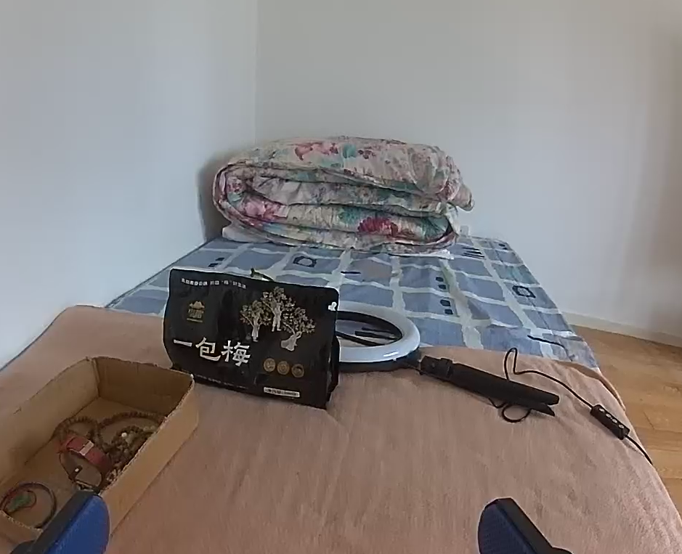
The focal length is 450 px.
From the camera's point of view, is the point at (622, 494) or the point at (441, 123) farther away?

point at (441, 123)

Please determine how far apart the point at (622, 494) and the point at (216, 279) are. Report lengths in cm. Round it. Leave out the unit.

58

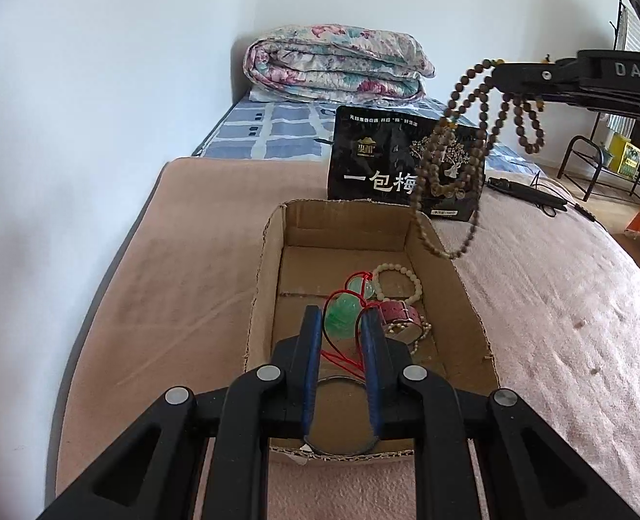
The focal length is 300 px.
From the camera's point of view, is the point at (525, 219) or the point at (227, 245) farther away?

point at (525, 219)

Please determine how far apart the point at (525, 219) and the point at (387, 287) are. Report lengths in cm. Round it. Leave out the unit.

36

